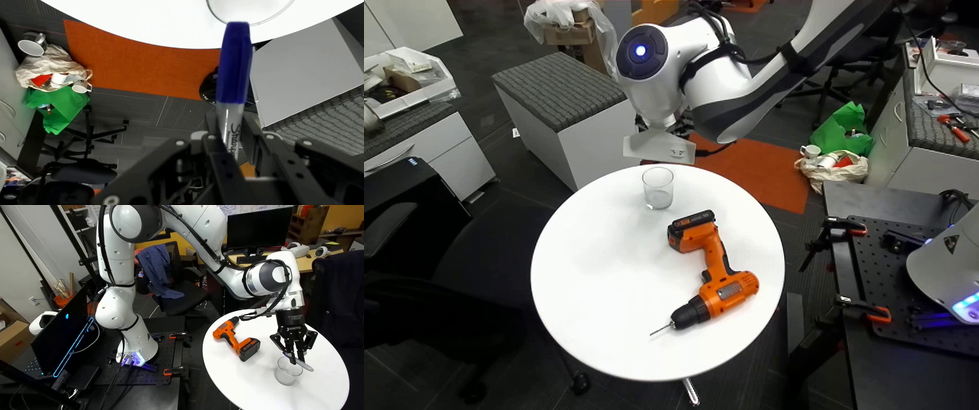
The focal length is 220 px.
lens-to-blue marker at (229, 84) distance: 13.3 centimetres
the spot at (292, 151) to the blue marker at (229, 84) straight line: 5.0 centimetres
the spot at (253, 126) camera distance: 14.3 centimetres
the spot at (303, 88) ↔ the spot at (253, 126) distance: 104.9 centimetres
distance to the spot at (31, 62) minus distance to the spot at (303, 88): 26.1 centimetres
estimated depth of the spot at (292, 151): 11.1 centimetres
